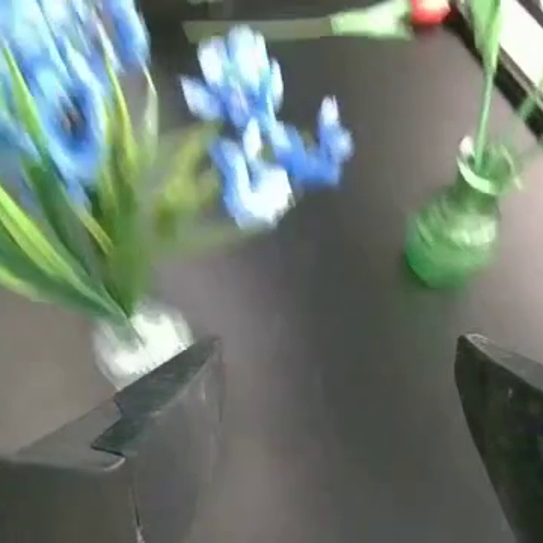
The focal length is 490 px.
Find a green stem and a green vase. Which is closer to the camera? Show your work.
Green stem: at (314, 27), depth ≈ 62.7 cm
Green vase: at (454, 227), depth ≈ 37.5 cm
Depths: 37.5 < 62.7
Closer: green vase
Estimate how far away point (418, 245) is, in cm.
40.8
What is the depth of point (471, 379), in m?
0.098
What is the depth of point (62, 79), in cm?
15.6
